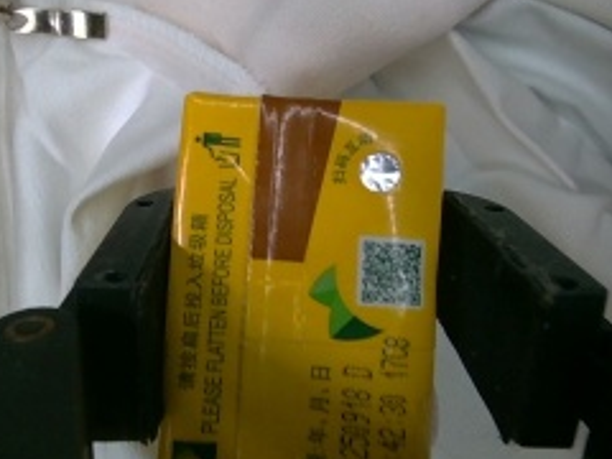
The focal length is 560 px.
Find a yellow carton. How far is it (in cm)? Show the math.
Position in the image: (299, 342)
Edge pixels: (173, 292), (435, 304)
Span in pixels = sqrt((435 - 173)**2 + (304 - 292)**2) = 262 px
Physical span ~ 3.6 cm
Depth = focal length * physical span / span in pixels = 560 * 3.6 / 262 = 7.7 cm
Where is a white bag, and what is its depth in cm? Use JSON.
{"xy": [590, 21], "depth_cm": 15.5}
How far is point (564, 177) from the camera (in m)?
0.173
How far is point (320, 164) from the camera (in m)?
0.077
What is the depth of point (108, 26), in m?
0.176
